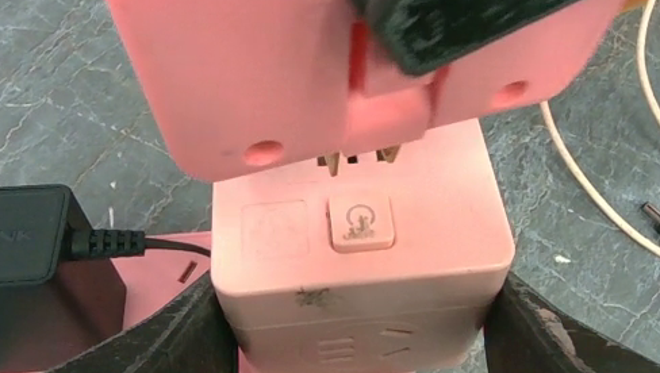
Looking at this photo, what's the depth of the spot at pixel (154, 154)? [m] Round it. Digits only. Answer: 0.23
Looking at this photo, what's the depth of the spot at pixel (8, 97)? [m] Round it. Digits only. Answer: 0.24
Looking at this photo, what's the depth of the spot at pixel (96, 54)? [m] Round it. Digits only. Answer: 0.25
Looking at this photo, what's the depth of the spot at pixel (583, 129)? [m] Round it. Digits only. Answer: 0.23
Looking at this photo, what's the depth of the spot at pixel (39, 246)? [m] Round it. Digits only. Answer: 0.13
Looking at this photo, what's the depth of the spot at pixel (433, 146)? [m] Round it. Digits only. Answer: 0.12
